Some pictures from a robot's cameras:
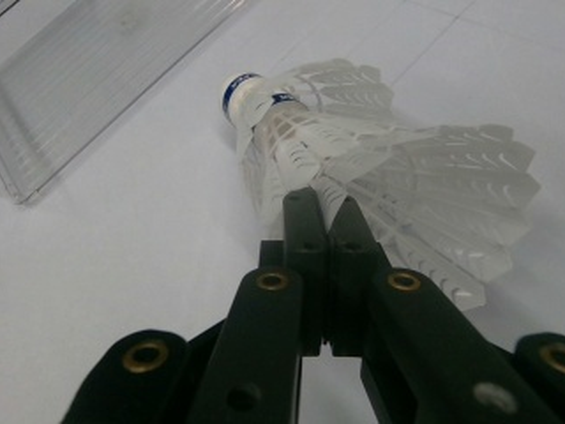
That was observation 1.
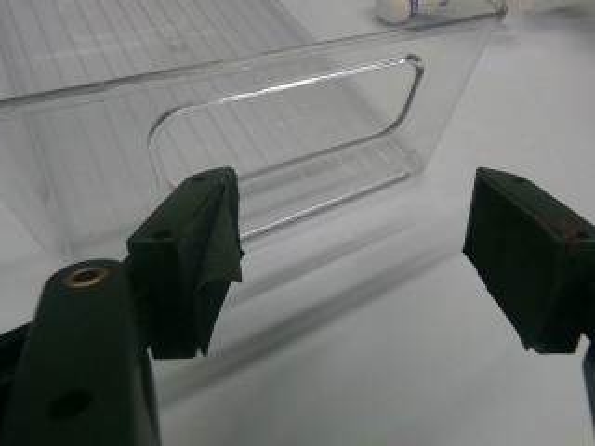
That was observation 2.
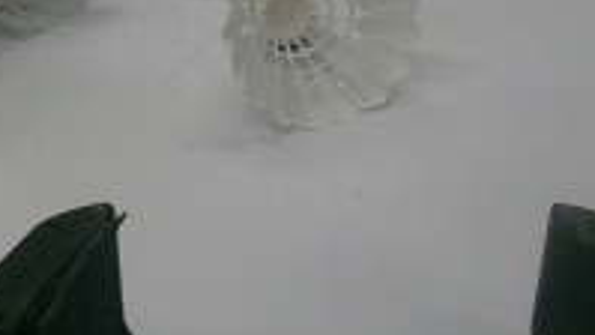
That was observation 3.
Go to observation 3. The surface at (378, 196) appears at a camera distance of nineteen centimetres.
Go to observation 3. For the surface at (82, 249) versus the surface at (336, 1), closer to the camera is the surface at (82, 249).
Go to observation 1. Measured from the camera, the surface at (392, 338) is six centimetres away.
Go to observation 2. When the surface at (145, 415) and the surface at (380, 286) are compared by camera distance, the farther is the surface at (380, 286).
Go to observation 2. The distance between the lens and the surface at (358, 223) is seventeen centimetres.
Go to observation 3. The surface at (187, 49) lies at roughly twenty-eight centimetres from the camera.
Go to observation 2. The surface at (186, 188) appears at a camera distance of ten centimetres.
